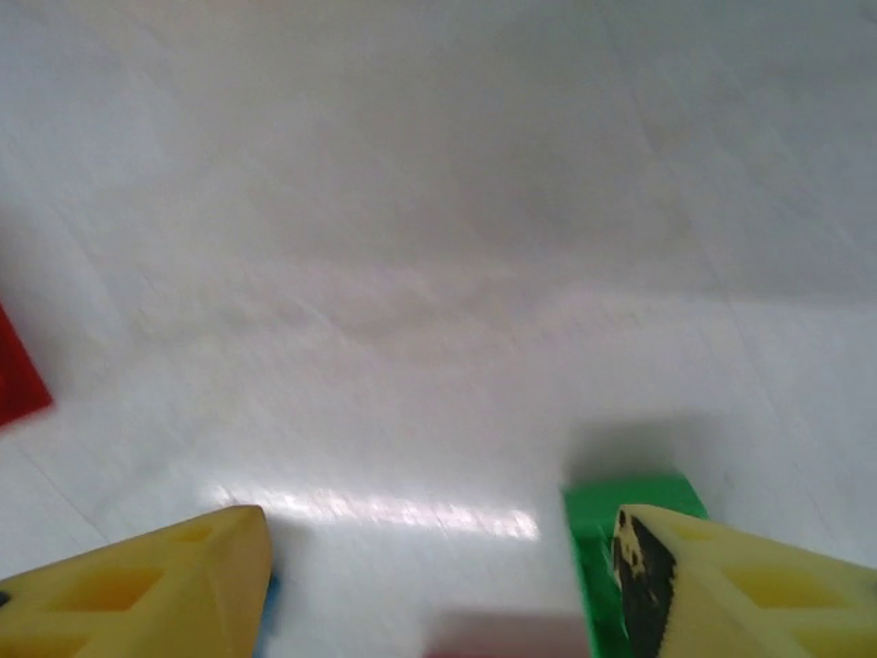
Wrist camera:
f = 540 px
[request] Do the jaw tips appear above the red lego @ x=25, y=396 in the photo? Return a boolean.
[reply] False.
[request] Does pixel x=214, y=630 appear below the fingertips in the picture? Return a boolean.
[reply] True.
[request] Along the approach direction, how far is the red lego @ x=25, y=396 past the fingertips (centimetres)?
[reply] Around 6.6 cm to go.
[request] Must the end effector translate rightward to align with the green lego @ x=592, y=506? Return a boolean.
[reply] True
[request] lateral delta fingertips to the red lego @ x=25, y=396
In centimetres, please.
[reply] 12.4 cm to the left, roughly.
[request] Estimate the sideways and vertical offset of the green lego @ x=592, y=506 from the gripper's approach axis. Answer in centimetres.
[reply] It's 4.0 cm to the right and 2.9 cm down.
